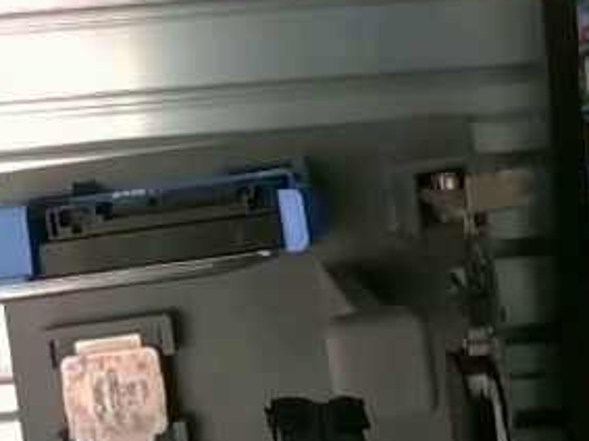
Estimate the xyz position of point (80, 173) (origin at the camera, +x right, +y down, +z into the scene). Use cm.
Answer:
(-9.6, -2.1, 36.4)

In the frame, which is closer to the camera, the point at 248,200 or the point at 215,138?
the point at 248,200

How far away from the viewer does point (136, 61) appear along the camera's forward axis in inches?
14.39

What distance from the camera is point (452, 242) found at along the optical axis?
1.209 ft

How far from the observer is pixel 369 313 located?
0.240 m

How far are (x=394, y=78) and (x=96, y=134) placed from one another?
0.137 m

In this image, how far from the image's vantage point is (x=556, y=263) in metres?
0.373

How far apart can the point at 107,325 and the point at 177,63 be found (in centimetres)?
12.0

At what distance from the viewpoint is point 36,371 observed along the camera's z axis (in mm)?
366

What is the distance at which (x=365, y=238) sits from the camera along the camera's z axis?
14.44 inches

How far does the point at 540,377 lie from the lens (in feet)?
1.247

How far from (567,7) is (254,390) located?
216mm

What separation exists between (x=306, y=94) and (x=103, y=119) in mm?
93

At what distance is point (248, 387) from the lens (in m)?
0.368

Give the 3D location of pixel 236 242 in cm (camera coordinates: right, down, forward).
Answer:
(-1.6, 0.6, 21.8)

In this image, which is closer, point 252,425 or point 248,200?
point 248,200

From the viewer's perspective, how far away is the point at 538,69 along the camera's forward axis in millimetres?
371

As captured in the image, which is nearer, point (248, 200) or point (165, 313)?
point (248, 200)

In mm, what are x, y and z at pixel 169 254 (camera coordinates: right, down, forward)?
(-33, 9, 218)

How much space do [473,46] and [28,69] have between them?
20.2cm
